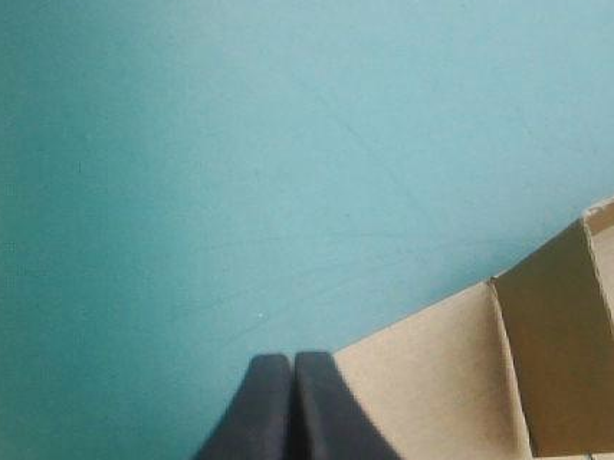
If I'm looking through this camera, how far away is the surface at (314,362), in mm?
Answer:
112
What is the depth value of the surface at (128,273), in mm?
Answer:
348
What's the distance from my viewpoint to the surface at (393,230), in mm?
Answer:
375
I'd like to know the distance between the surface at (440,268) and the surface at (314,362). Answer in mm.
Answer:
270
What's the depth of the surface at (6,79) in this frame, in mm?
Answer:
364
